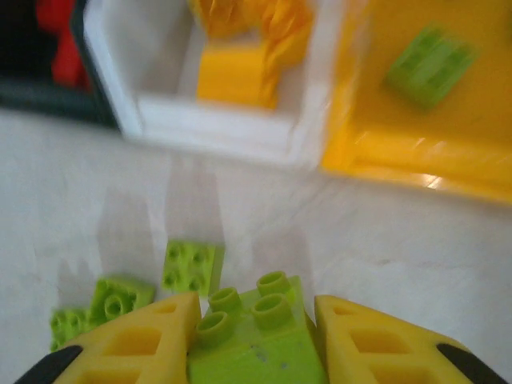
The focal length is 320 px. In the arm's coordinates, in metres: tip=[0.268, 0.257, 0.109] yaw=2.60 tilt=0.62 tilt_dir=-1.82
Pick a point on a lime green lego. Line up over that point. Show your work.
Lime green lego: pixel (258, 351)
Where the gripper would land: (257, 311)
Error right in the picture ~ 0.006 m
Error up in the picture ~ -0.002 m
Picture right, in the arm's axes = (cos(yaw), sin(yaw)) = (cos(2.60), sin(2.60)) = (-0.857, 0.516)
Picture up, in the arm's axes = (-sin(yaw), cos(yaw)) = (-0.516, -0.857)
Move = error right * picture right + error up * picture up = 0.006 * (-0.857, 0.516) + (-0.002) * (-0.516, -0.857) = (-0.004, 0.005) m
Target = tip + move = (0.268, 0.257) + (-0.004, 0.005) = (0.264, 0.262) m
Distance to move = sqrt((-0.004)**2 + 0.005**2) = 0.006 m
Already lined up (within 0.02 m)? 0.006 < 0.02, so yes
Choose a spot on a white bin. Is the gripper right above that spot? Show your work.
White bin: pixel (216, 129)
Where the gripper would land: (257, 311)
Error right in the picture ~ -0.034 m
Error up in the picture ~ 0.080 m
Picture right, in the arm's axes = (cos(yaw), sin(yaw)) = (cos(2.60), sin(2.60)) = (-0.857, 0.516)
Picture up, in the arm's axes = (-sin(yaw), cos(yaw)) = (-0.516, -0.857)
Move = error right * picture right + error up * picture up = -0.034 * (-0.857, 0.516) + 0.080 * (-0.516, -0.857) = (-0.012, -0.086) m
Target = tip + move = (0.268, 0.257) + (-0.012, -0.086) = (0.256, 0.171) m
Distance to move = sqrt((-0.012)**2 + (-0.086)**2) = 0.087 m
Lined up (within 0.02 m)? 0.087 >= 0.02, so no
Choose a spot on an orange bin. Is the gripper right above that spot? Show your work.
Orange bin: pixel (417, 169)
Where the gripper would land: (257, 311)
Error right in the picture ~ 0.065 m
Error up in the picture ~ 0.052 m
Picture right, in the arm's axes = (cos(yaw), sin(yaw)) = (cos(2.60), sin(2.60)) = (-0.857, 0.516)
Picture up, in the arm's axes = (-sin(yaw), cos(yaw)) = (-0.516, -0.857)
Move = error right * picture right + error up * picture up = 0.065 * (-0.857, 0.516) + 0.052 * (-0.516, -0.857) = (-0.083, -0.011) m
Target = tip + move = (0.268, 0.257) + (-0.083, -0.011) = (0.185, 0.246) m
Distance to move = sqrt((-0.083)**2 + (-0.011)**2) = 0.084 m
Lined up (within 0.02 m)? 0.084 >= 0.02, so no
